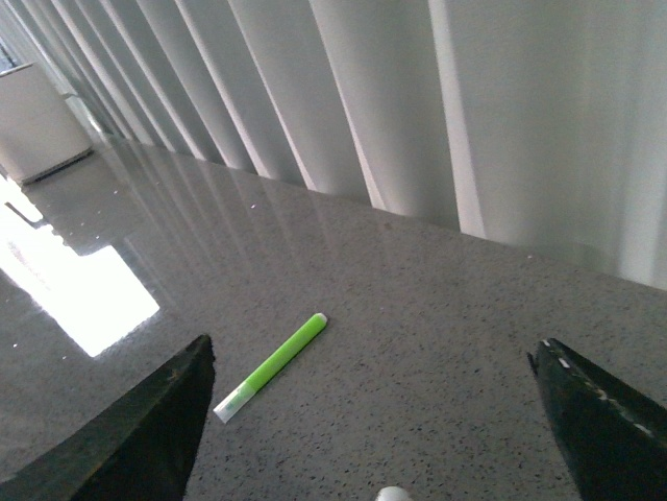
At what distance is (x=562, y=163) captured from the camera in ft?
1.280

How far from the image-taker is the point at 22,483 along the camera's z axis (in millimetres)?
58

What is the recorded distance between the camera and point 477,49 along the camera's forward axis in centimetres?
32.4

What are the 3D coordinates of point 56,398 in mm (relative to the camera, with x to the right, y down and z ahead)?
(-303, 156, 450)

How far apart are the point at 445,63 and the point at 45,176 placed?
1.380m

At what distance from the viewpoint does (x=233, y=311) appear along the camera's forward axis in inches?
18.98

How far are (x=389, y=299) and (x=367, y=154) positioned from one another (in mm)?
186

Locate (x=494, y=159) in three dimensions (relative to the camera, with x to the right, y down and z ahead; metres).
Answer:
(0.151, -0.090, 0.388)

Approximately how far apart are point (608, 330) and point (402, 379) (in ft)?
0.549

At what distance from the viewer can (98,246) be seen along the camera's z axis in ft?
2.473

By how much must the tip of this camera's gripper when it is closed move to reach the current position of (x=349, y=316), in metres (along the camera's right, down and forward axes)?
(0.009, 0.040, 0.327)

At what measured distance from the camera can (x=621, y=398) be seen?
0.075 m

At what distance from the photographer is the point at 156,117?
40.74 inches

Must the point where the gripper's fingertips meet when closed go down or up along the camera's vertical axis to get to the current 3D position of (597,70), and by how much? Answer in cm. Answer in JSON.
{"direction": "up", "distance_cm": 17.1}

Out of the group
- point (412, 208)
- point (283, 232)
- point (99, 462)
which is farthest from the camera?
point (283, 232)

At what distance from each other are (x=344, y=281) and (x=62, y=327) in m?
0.401

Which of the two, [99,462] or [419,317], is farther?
[419,317]

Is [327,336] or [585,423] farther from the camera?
[327,336]

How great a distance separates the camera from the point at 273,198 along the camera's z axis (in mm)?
692

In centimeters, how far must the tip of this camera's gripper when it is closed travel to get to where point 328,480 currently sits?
24.0

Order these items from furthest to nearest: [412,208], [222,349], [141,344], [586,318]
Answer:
1. [412,208]
2. [141,344]
3. [222,349]
4. [586,318]

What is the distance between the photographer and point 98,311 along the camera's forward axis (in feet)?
1.869

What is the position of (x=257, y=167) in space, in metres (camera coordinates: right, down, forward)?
(-0.140, -0.163, 0.771)

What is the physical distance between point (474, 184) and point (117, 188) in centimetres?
89.9

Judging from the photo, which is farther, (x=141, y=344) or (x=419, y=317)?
(x=141, y=344)

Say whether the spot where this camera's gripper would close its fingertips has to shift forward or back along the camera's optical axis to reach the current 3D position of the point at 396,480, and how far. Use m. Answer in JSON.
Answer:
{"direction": "forward", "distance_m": 0.182}

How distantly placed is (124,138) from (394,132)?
1.255 m
